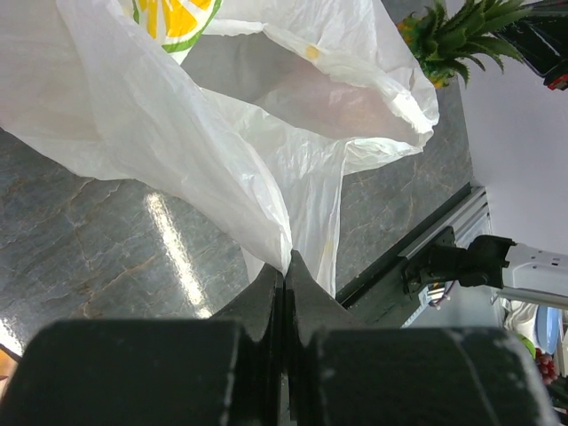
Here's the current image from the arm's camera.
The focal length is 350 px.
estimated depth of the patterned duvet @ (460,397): patterned duvet not found
